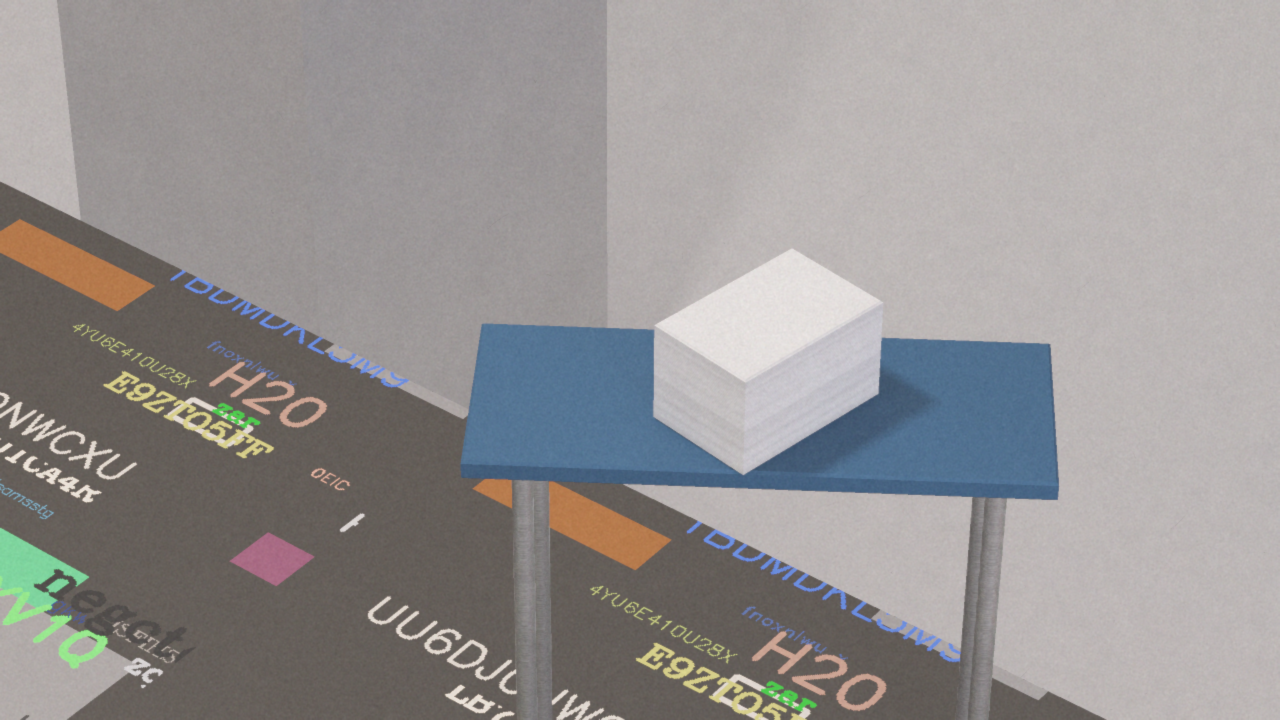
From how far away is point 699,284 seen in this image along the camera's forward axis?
2799 mm

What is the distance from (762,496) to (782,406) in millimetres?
1377

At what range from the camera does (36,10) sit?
312.0 cm

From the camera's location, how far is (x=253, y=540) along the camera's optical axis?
1.518 meters

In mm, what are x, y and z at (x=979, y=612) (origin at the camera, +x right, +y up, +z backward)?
(119, -88, -1260)

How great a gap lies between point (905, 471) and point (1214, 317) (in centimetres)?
158.6

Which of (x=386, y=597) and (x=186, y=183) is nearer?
(x=386, y=597)

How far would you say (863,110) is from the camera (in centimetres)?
299.9

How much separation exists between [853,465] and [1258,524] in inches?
54.93

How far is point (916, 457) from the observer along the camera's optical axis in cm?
122.8

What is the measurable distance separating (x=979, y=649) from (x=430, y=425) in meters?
0.385

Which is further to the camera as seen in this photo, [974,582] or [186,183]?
[186,183]

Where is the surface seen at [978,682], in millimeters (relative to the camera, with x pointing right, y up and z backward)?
(120, -115, -1278)

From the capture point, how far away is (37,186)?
9.526 feet

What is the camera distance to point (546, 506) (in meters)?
1.326

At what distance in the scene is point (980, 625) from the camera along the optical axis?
4.144 feet

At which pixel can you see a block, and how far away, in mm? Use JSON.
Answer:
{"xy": [767, 360], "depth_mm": 1204}

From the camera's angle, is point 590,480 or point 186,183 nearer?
point 590,480
